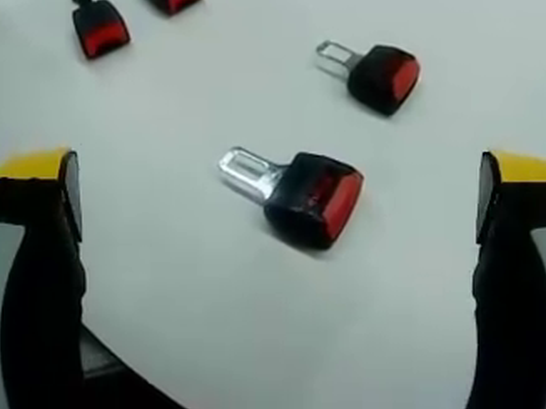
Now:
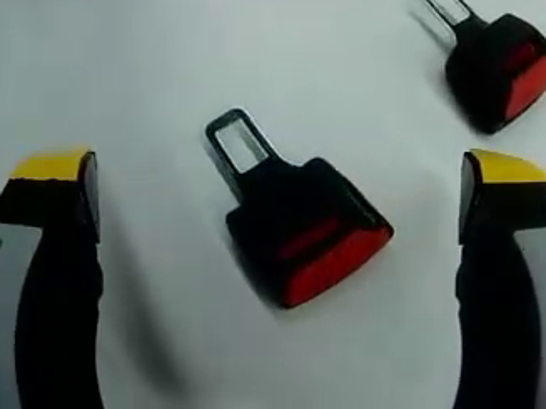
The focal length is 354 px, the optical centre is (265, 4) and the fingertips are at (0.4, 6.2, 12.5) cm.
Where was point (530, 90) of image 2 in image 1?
[405, 82]
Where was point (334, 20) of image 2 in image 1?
[265, 82]
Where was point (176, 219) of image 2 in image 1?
[226, 230]
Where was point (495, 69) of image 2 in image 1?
[377, 75]
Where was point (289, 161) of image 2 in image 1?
[282, 163]
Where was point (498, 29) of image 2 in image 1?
[372, 55]
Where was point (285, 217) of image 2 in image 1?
[299, 191]
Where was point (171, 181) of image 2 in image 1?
[209, 208]
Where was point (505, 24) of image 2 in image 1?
[376, 51]
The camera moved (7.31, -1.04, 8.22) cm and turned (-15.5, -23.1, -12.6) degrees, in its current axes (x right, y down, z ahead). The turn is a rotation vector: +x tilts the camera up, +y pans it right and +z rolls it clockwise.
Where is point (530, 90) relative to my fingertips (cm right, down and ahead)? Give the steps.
In image 1: (405, 82)
Lens distortion: too large to triangulate
Depth ≈ 13.3 cm
Right of the camera ≈ 12.9 cm
Down from the camera ≈ 4.2 cm
Offset = (right, down, depth) − fingertips = (12.9, 4.2, 13.3) − (0.4, 6.2, 12.5) = (12.5, -2.0, 0.8) cm
Would the fingertips close on that exact spot? no
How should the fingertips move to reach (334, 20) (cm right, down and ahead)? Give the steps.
In image 1: (265, 82)
Lens distortion: small
Corrected for the turn = (265, 82) rotated by (15.5, 23.1, 12.6) degrees = (406, 1)
Parallax in x = 406 − 334 = 72 px
Pixels from centre = 406 − 265 = 141 px
Depth = (focal length × move right − pixels from centre × move ahead) / parallax = (354 × 7.31 − 141 × 8.22) / 72 = (2587.74 − 1159.02) / 72 = 1428.72 / 72 = 19.8 cm
Right of the camera = (x − centre x) × depth / focal length = (334 − 265) × 19.8 / 354 = 3.9 cm
Down from the camera = (y − centre y) × depth / focal length = (20 − 4) × 19.8 / 354 = 0.9 cm
Offset = (right, down, depth) − fingertips = (3.9, 0.9, 19.8) − (0.4, 6.2, 12.5) = (3.5, -5.3, 7.3) cm
Would the fingertips close on that exact spot? no
